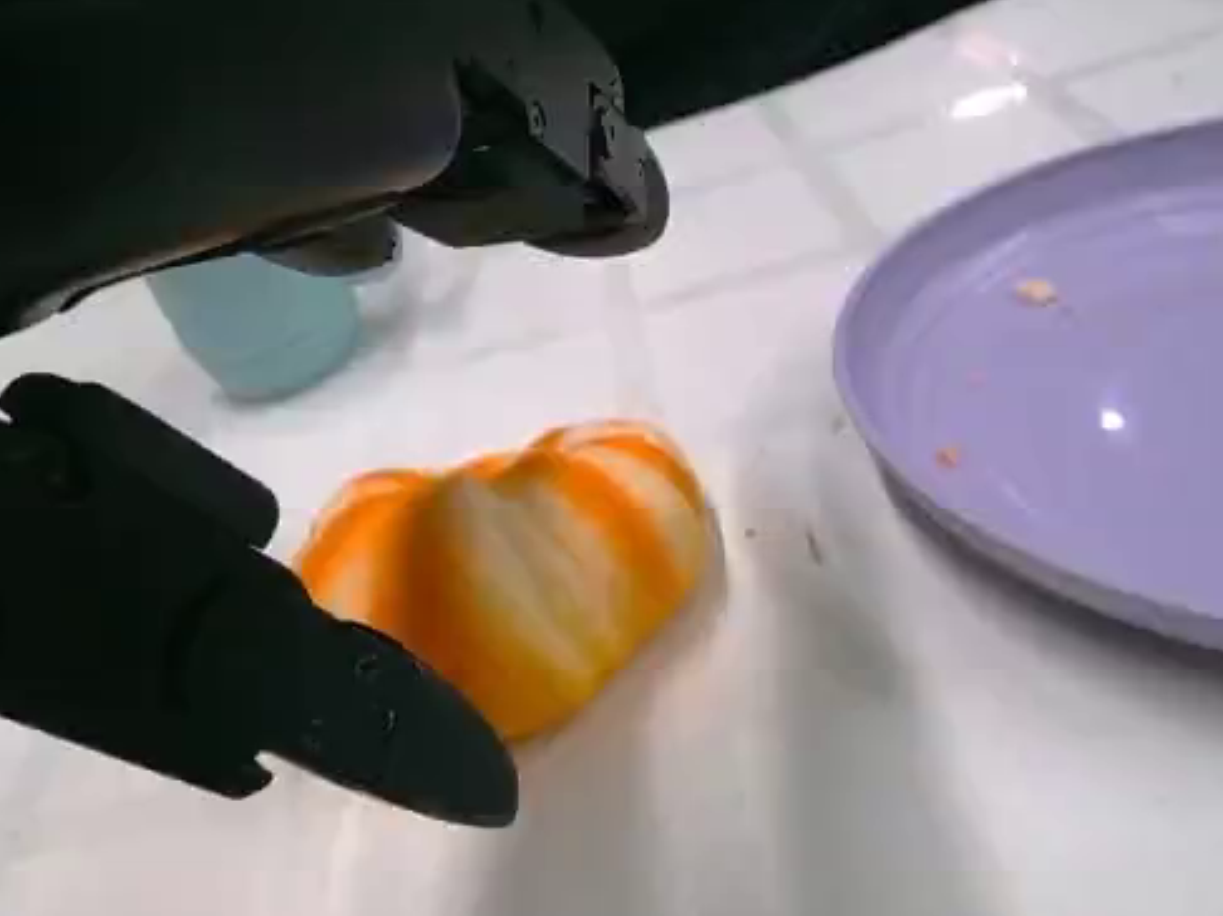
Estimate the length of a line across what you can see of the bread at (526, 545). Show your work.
True size ≈ 6.6 cm
Endpoints: (426, 469), (652, 641)
Size in the image = √((652 - 426)² + (641 - 469)²) = 284 px
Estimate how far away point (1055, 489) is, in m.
0.226
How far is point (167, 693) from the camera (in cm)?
9.1
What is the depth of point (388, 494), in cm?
22.2
